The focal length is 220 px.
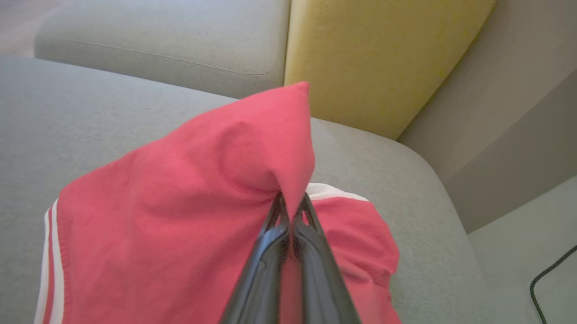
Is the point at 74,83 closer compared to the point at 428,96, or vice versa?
the point at 74,83

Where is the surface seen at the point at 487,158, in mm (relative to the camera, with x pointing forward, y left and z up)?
(371, -342, 37)

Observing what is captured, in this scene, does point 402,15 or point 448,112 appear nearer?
point 402,15

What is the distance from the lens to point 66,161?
22.4cm

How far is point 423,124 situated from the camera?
49.2 centimetres

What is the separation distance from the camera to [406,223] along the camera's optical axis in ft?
0.986

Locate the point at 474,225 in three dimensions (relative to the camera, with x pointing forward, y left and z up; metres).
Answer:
(0.563, -0.482, -0.119)

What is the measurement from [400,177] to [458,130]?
0.541 feet

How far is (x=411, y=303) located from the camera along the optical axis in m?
0.227

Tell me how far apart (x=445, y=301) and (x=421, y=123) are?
15.37 inches

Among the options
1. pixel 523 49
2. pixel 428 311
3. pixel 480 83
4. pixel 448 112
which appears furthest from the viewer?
pixel 448 112

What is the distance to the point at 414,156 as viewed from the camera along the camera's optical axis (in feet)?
1.395

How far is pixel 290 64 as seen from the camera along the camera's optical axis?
481 millimetres

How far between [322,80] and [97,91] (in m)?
0.373

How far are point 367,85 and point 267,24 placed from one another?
0.474 m

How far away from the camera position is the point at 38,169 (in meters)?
0.211

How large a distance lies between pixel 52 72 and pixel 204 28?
35.6cm

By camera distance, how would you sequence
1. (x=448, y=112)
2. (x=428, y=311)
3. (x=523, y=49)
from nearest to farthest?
1. (x=428, y=311)
2. (x=523, y=49)
3. (x=448, y=112)

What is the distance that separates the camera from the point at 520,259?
47.5 cm

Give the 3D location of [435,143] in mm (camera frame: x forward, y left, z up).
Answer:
(458, -305, 74)

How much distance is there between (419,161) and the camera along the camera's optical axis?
414 millimetres

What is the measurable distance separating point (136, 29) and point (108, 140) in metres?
0.397

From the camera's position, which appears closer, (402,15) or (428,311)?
(428,311)
